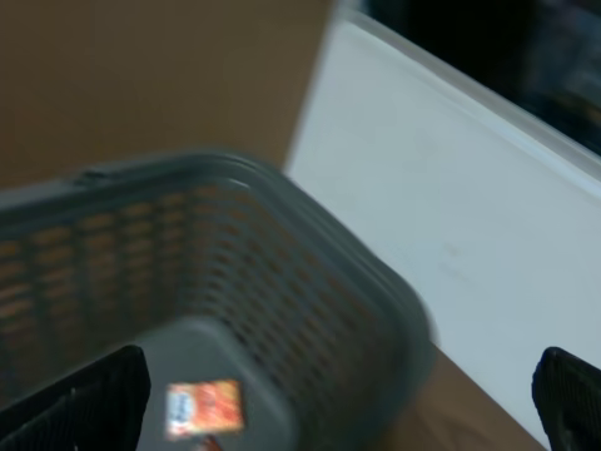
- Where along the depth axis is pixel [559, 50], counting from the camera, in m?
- Around 0.534 m
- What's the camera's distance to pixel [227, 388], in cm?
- Around 47.3 cm
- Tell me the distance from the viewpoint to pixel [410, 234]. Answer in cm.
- Around 64.9 cm
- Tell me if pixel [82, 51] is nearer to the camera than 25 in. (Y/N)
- Y
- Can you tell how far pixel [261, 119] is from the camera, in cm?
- Around 67.1 cm
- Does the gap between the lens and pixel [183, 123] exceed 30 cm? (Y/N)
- Y
